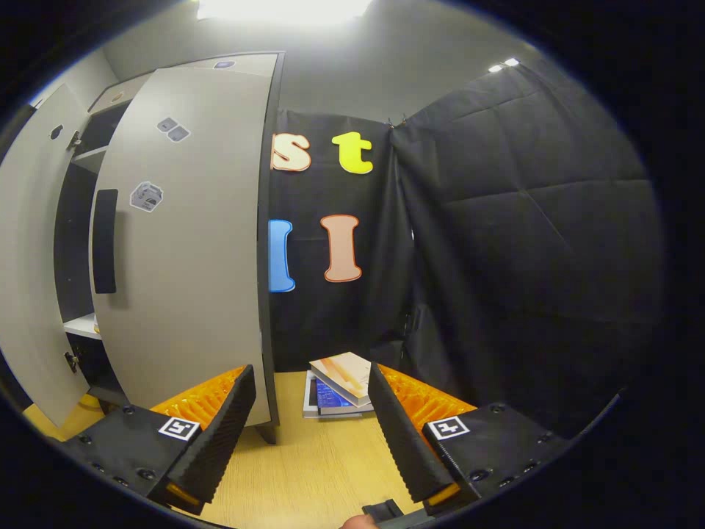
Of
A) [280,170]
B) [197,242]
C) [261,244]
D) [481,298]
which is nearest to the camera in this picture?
[197,242]

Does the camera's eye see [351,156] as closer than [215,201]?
No

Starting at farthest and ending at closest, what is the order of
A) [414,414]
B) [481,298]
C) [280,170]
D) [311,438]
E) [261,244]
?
[280,170]
[481,298]
[311,438]
[261,244]
[414,414]

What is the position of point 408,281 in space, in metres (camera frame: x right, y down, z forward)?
(0.255, 0.082, 1.034)

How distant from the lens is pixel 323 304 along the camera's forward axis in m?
0.96

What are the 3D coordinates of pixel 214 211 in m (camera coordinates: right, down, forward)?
(-0.199, -0.092, 0.294)

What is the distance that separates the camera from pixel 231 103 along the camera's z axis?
27.9cm

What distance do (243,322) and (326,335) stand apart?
691 millimetres

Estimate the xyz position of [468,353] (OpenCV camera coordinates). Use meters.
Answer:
(0.422, 0.342, 0.702)

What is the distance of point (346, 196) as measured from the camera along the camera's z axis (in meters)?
0.99

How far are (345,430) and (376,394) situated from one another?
53.9 cm

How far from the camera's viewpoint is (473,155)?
62.0 cm

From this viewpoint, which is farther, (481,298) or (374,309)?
(374,309)

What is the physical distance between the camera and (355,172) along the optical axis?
1.00 m

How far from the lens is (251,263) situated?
1.103 feet

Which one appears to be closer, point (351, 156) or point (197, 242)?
point (197, 242)

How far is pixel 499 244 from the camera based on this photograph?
22.86 inches

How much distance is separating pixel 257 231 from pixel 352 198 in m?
0.73

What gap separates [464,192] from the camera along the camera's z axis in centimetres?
68.1

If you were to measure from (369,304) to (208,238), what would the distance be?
839mm

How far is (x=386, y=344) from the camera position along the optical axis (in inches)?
41.31

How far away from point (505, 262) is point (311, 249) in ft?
2.35

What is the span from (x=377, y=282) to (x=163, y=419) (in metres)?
1.01
